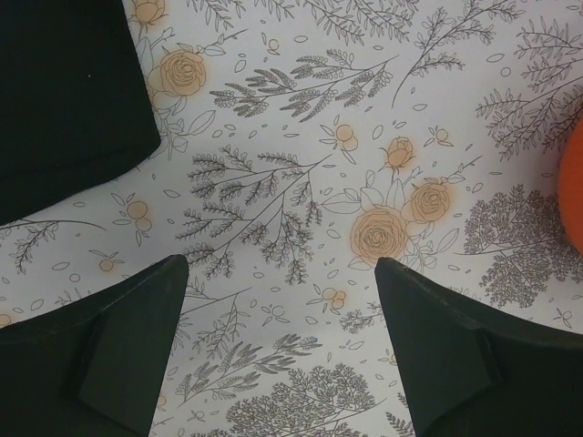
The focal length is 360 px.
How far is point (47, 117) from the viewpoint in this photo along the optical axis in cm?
19.1

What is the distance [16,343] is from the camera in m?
0.057

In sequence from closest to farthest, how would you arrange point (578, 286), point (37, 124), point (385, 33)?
1. point (37, 124)
2. point (385, 33)
3. point (578, 286)

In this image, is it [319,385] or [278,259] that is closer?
[278,259]

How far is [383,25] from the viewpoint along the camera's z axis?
0.701 feet

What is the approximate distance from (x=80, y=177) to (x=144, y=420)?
15.1 cm

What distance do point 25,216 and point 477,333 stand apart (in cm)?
24.6

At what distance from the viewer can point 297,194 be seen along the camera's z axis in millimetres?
230

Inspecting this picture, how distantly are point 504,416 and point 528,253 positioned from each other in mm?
226

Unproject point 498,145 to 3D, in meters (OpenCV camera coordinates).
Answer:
(0.141, -0.050, 0.233)

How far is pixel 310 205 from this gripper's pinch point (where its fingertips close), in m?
0.089

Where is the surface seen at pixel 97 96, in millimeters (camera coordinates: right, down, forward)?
(-102, -68, 192)

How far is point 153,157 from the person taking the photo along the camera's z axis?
219 mm

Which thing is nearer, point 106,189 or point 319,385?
point 106,189

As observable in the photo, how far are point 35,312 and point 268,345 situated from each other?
15.7 centimetres

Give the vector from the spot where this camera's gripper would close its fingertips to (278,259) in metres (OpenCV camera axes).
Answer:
(-0.003, 0.007, 0.088)

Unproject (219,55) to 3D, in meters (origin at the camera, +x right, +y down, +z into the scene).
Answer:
(-0.038, -0.098, 0.211)

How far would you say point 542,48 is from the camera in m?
0.223

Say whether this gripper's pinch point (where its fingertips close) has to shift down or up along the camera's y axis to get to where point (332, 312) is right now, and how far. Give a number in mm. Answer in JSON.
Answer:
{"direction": "down", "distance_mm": 45}

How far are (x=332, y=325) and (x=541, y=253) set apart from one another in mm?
157

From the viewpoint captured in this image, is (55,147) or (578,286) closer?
(55,147)

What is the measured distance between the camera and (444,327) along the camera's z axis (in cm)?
8.8

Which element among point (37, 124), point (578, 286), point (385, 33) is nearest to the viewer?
point (37, 124)

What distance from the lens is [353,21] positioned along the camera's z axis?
212 millimetres

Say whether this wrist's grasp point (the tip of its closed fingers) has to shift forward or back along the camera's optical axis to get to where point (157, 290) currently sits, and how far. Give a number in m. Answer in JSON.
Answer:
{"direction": "back", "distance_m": 0.033}

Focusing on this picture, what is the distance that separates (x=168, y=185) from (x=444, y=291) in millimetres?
174

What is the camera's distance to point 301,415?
26.3 centimetres
